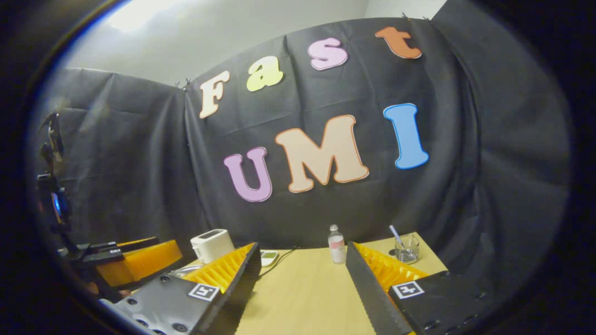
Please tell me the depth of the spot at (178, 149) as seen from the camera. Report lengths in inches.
39.4
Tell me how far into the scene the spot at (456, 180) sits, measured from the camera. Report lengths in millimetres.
599
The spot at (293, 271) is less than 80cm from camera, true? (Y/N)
Y
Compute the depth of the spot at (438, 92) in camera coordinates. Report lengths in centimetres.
60.5
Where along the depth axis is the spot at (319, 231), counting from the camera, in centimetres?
80.9
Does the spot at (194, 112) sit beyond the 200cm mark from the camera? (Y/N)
N
